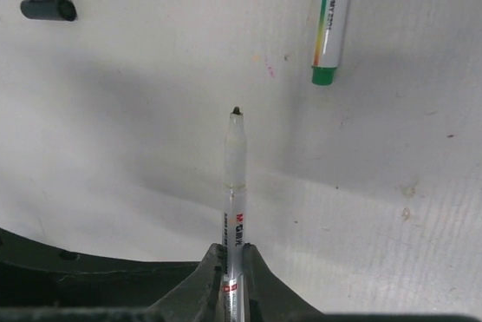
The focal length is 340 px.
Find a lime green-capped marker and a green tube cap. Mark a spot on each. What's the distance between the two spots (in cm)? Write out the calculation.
Lime green-capped marker: at (334, 12), depth: about 12.6 cm
Green tube cap: at (322, 77), depth: about 14.1 cm
Offset in the image plane: about 1.9 cm
Depth offset = 14.1 - 12.6 = 1.5 cm
Straight-line distance = sqrt(offset in the image plane^2 + depth offset^2) = sqrt(1.9^2 + 1.5^2) = 2.4 cm
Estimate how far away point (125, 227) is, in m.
0.287
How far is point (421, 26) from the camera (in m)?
0.123
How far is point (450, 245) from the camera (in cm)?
15.4
